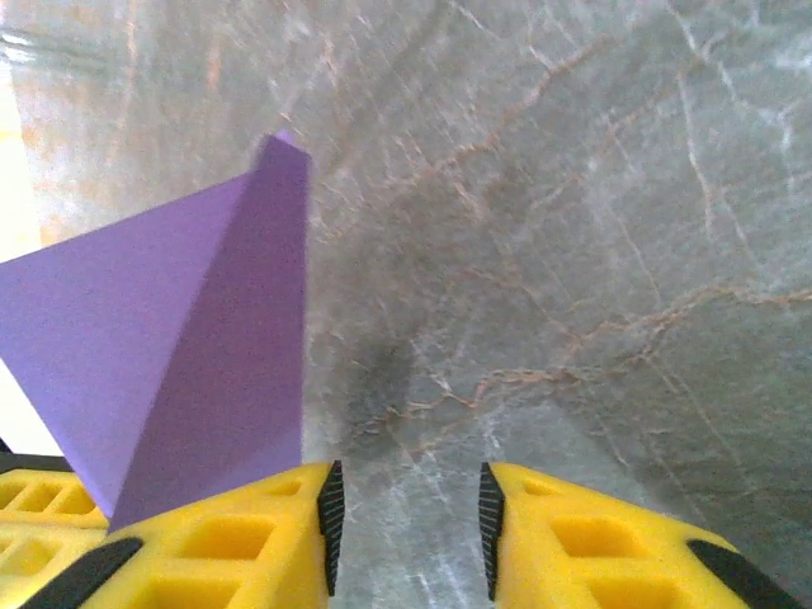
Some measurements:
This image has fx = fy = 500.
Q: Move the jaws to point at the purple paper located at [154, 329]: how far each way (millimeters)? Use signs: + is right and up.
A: [-55, +21]
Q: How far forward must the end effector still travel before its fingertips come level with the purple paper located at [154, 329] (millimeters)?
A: 24
